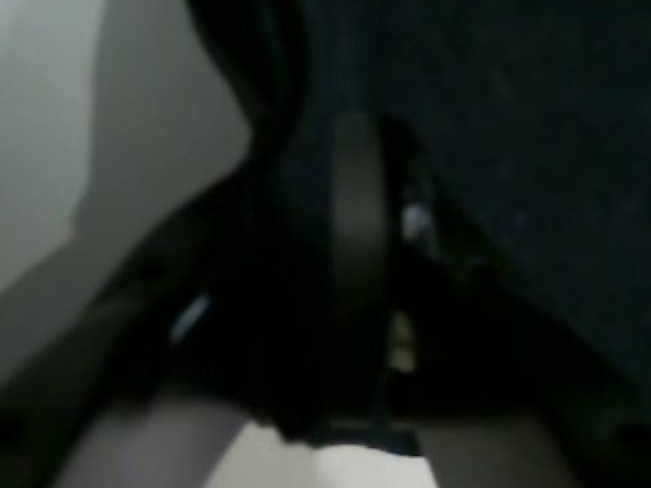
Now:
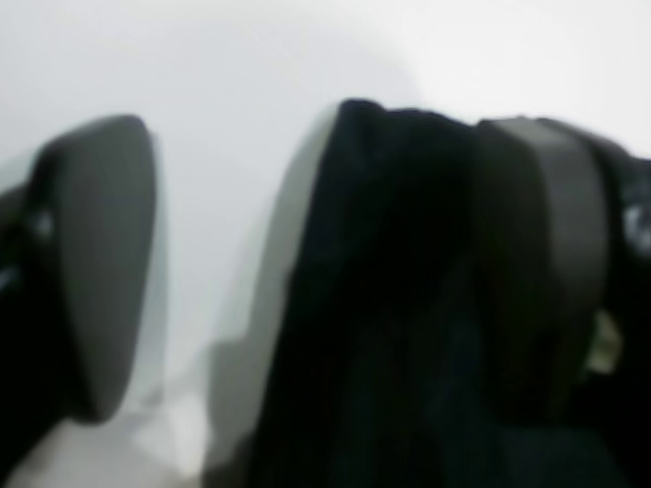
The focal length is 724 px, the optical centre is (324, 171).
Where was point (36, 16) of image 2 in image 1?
out of view
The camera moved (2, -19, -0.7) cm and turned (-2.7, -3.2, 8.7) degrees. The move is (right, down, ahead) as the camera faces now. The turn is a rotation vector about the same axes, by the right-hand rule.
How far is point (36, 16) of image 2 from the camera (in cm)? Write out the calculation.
Match in image 1: out of view, so can't triangulate
Depth ≈ 13.0 cm
